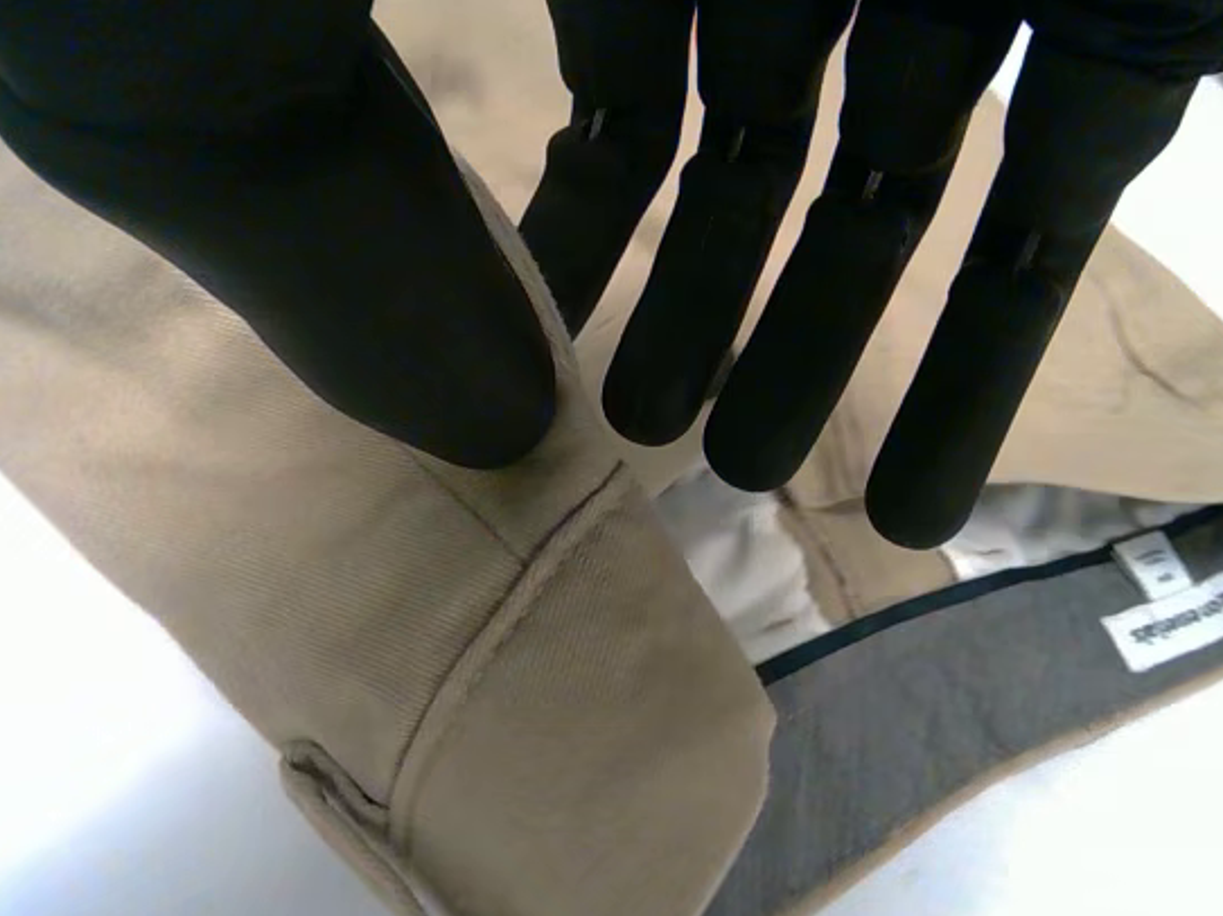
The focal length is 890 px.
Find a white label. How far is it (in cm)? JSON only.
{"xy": [1160, 630], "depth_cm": 25.6}
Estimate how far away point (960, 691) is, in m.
0.224
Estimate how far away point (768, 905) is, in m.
0.178
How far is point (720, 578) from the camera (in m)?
0.217
